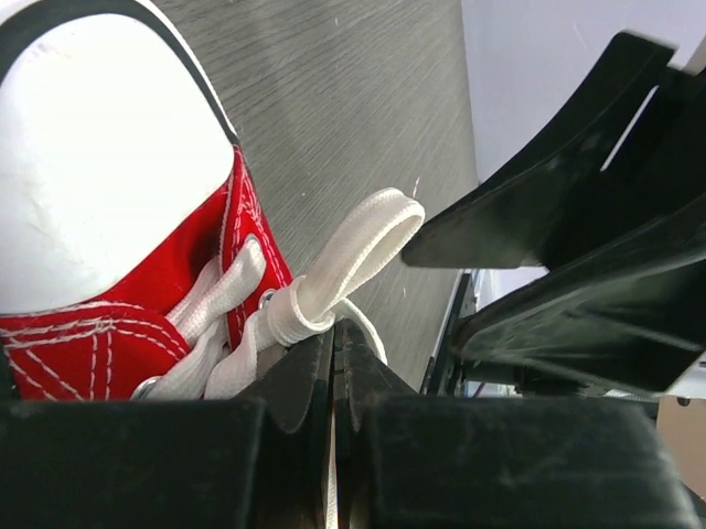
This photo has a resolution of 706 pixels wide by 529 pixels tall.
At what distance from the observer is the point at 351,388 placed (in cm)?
8.7

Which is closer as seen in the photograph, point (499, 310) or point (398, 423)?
point (398, 423)

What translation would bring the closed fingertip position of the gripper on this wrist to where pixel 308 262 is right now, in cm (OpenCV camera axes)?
(-1.4, -2.0, 8.2)

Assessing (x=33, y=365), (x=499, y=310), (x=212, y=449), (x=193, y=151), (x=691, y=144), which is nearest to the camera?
(x=212, y=449)

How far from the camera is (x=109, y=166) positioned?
78 mm

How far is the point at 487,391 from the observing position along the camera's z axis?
0.518 meters

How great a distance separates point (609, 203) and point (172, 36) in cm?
17.4

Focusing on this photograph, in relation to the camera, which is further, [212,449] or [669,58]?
[669,58]

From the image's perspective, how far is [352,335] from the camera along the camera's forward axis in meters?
0.122

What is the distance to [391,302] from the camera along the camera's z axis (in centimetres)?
34.0

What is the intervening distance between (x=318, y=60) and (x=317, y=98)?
20 millimetres

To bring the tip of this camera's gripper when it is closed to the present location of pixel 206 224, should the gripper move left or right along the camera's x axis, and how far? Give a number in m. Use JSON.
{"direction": "left", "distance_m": 0.025}

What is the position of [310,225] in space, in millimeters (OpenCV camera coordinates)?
(-21, -19, 232)

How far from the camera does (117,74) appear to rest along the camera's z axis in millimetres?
79

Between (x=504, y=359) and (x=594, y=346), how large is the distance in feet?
0.122

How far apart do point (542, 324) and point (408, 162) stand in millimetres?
247

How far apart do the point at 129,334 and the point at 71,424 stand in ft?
0.172

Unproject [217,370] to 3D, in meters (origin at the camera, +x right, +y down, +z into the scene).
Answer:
(-0.030, 0.024, 0.105)

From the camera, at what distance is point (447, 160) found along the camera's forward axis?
496mm

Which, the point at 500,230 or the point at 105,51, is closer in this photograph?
the point at 105,51

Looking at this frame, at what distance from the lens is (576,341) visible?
0.166 m

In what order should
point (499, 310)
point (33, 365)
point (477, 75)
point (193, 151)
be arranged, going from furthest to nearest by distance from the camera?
point (477, 75), point (499, 310), point (193, 151), point (33, 365)

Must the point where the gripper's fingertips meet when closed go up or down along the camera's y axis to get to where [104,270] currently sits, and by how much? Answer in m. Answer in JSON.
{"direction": "up", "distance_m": 0.018}

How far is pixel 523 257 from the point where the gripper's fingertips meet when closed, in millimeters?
105

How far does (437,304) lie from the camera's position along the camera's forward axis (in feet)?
1.505

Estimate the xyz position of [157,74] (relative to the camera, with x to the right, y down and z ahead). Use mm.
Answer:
(-37, -36, 88)
